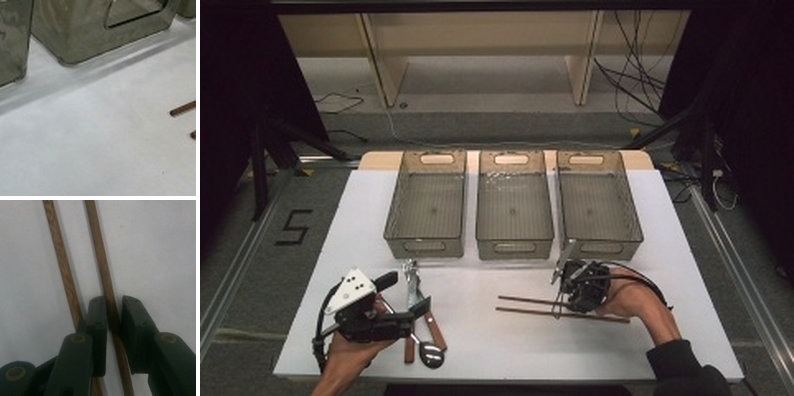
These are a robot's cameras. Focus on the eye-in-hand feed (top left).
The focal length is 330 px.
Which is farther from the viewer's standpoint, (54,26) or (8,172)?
(54,26)

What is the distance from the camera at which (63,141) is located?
230 millimetres

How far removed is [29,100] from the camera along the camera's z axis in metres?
0.25

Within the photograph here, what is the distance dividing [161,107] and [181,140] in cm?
3.3

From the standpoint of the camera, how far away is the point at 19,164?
0.686 feet

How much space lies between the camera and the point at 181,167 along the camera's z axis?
23.6 centimetres

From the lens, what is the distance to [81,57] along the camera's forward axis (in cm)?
28.7

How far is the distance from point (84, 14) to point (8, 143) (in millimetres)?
111

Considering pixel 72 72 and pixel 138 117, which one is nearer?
pixel 138 117

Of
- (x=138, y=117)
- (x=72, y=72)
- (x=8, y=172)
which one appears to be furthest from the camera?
(x=72, y=72)

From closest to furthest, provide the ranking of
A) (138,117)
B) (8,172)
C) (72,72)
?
(8,172) → (138,117) → (72,72)

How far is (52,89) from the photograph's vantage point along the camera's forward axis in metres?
0.26

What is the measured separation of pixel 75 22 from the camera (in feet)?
0.83

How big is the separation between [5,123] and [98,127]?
67 millimetres

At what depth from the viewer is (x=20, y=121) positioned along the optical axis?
23.4 cm

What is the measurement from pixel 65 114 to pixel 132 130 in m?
0.05

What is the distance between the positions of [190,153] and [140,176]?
0.05 metres

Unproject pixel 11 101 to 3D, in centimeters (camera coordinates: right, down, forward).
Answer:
(-6.5, 0.3, 24.5)

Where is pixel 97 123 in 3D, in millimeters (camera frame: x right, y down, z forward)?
(-1, 18, 248)

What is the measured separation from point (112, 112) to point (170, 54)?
0.364 feet

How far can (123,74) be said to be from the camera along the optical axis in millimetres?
296

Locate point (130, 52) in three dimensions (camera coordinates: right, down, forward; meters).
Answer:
(0.031, -0.044, 0.323)
